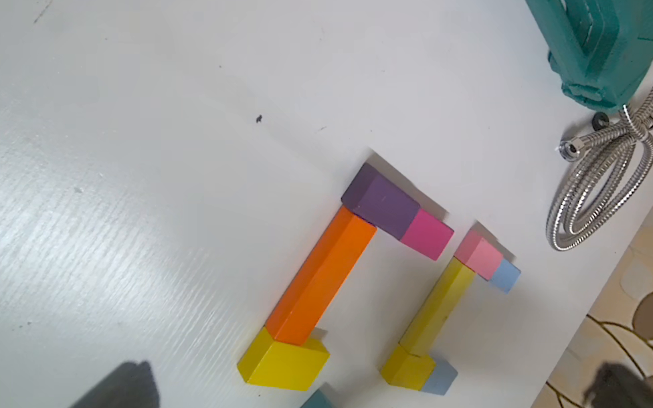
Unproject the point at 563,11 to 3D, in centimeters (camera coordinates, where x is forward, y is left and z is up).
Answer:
(27.6, -16.2, 12.3)

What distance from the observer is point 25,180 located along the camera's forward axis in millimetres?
192

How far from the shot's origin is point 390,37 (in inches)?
9.99

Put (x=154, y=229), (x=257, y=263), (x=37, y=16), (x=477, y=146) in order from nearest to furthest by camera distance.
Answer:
(x=37, y=16)
(x=154, y=229)
(x=257, y=263)
(x=477, y=146)

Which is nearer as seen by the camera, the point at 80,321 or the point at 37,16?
the point at 37,16

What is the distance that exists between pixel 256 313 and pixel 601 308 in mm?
760

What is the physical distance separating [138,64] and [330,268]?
6.47 inches

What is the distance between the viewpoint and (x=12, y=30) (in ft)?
0.54

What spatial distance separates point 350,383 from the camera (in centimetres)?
40.7

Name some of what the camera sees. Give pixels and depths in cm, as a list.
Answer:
- orange block (324, 282): 30.2 cm
- flat yellow block (282, 362): 31.5 cm

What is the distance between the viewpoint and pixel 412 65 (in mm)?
274

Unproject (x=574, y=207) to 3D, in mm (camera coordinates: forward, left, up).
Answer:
(481, -279, -3)

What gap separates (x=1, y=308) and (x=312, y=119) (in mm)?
159

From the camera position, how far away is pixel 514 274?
0.47 metres

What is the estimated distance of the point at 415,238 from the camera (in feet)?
1.10

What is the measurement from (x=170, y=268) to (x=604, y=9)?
323mm

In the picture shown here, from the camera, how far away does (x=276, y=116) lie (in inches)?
9.41

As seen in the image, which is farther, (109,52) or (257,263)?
(257,263)
